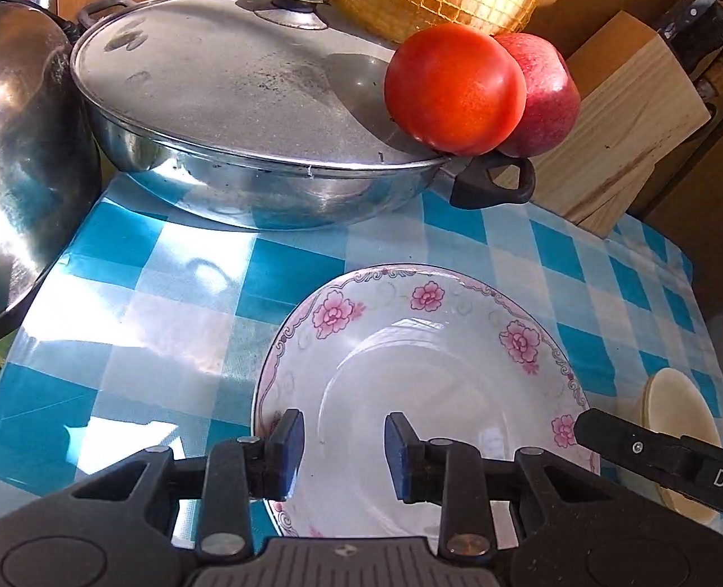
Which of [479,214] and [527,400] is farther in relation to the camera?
[479,214]

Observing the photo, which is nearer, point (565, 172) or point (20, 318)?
point (20, 318)

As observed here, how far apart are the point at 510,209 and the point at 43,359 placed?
374 mm

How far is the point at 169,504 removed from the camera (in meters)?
0.08

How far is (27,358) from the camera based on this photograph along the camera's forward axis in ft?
0.51

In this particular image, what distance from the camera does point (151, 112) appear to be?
0.16 m

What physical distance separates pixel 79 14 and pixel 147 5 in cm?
6.5

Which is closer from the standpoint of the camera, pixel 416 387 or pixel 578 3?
pixel 416 387

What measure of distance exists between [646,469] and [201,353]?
21.4 centimetres

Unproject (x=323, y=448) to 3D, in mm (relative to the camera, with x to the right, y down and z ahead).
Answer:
(-16, 67, 171)

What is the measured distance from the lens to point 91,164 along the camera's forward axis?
238 mm

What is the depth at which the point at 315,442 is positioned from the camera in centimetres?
17.1

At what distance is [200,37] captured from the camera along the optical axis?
7.25 inches

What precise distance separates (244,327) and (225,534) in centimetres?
15.5

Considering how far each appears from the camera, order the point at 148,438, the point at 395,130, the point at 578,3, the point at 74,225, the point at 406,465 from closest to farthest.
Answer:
the point at 406,465 < the point at 148,438 < the point at 395,130 < the point at 74,225 < the point at 578,3

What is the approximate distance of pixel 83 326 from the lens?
176mm

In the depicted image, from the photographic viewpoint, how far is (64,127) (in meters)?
0.19

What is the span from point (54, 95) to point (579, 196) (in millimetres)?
442

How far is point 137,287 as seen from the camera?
19.9 cm

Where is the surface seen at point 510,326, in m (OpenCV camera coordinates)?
(0.088, 0.018, 0.234)

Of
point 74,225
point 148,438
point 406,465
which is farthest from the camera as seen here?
point 74,225

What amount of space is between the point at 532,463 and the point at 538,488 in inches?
0.51

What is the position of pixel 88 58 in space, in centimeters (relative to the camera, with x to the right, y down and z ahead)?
(-14.9, -13.6, 16.9)
